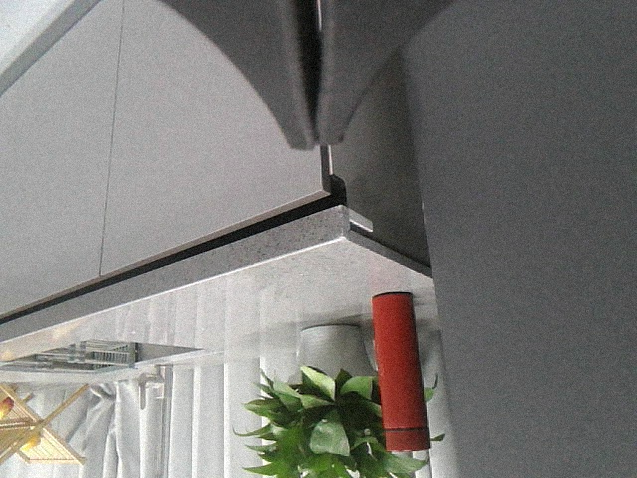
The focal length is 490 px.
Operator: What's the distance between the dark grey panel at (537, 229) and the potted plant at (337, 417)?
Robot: My estimate is 0.582 meters.
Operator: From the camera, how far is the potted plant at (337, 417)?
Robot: It's 0.920 meters away.
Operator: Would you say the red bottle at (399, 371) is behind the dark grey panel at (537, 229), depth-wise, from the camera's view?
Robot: yes
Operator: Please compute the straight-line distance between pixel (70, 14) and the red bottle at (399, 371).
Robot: The distance is about 1.199 meters.
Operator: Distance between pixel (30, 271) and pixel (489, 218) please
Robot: I'd say 0.977 meters.
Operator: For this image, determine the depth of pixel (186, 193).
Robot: It's about 0.782 meters away.
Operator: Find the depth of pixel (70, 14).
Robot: It's roughly 1.256 meters from the lens.
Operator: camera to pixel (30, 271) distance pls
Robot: About 1.065 meters from the camera.
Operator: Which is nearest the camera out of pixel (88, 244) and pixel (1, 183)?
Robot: Pixel (88, 244) is nearer.
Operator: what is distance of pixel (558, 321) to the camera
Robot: 0.445 meters.
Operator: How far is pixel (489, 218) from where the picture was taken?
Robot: 0.512 meters.
